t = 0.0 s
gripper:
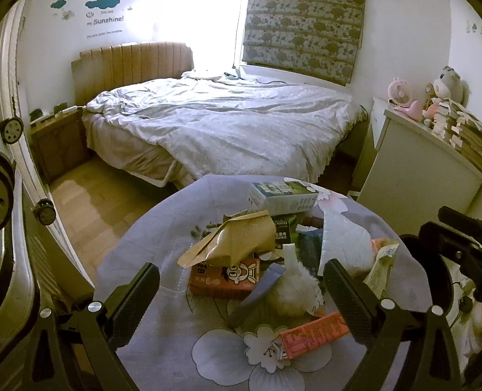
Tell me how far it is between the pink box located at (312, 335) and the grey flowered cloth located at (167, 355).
~0.162 m
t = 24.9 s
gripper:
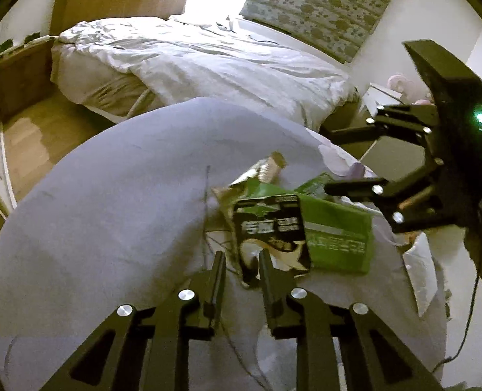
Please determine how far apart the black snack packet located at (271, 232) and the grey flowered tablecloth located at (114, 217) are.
It comes to 0.110 m.
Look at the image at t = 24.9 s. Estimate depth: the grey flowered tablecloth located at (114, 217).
0.114 m from the camera.
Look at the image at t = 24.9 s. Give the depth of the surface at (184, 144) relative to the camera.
It's 0.182 m away.
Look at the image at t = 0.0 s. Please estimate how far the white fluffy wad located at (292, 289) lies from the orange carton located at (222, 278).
I get 0.084 m.
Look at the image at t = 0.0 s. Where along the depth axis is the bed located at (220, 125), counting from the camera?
The camera is 0.880 m from the bed located at (220, 125).
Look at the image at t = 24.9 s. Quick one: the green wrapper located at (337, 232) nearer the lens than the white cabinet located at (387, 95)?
Yes.
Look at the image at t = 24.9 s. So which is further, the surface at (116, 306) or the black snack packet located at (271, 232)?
The black snack packet located at (271, 232), I'd say.
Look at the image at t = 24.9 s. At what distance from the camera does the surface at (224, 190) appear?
That's 0.162 m.
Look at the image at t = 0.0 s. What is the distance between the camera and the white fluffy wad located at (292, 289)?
Estimated at 0.207 m.
